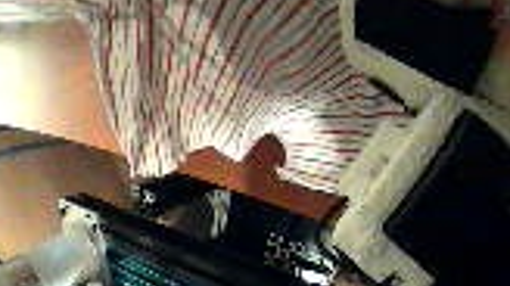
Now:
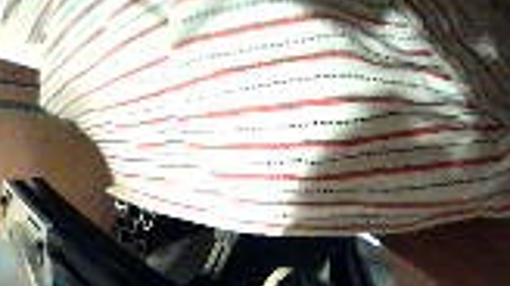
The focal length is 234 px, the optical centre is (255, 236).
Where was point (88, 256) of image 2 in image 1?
[124, 223]
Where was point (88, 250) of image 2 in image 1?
[123, 220]
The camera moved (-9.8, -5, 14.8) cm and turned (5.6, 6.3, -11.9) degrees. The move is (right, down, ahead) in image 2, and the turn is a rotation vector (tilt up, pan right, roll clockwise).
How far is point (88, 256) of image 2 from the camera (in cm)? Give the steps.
In image 1: (124, 223)
Lens distortion: too large to triangulate
Depth by eye ~ 16.8 cm
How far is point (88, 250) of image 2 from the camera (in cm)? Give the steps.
In image 1: (123, 220)
Lens distortion: too large to triangulate
Depth by eye ~ 17.3 cm
